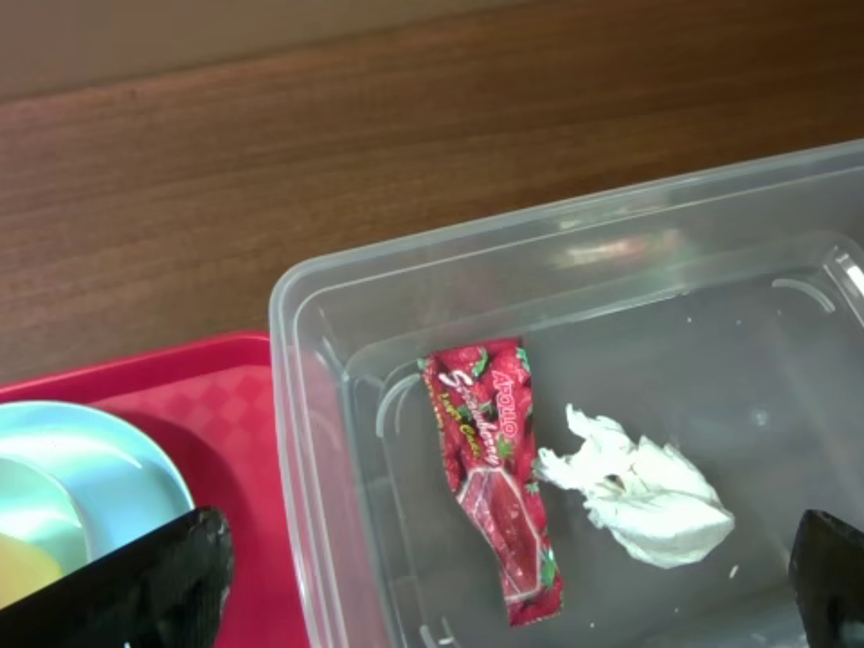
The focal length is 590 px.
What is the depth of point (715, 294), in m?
0.34
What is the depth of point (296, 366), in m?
0.21
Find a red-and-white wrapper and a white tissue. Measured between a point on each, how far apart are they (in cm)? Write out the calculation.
Red-and-white wrapper: at (501, 476), depth ≈ 28.0 cm
White tissue: at (643, 495), depth ≈ 26.3 cm
Gap across the image ≈ 6.4 cm
Depth gap = 28.0 - 26.3 = 1.7 cm
Distance = √(gap across the image² + depth gap²) = √(6.4² + 1.7²) = 6.6 cm
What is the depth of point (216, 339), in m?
0.30
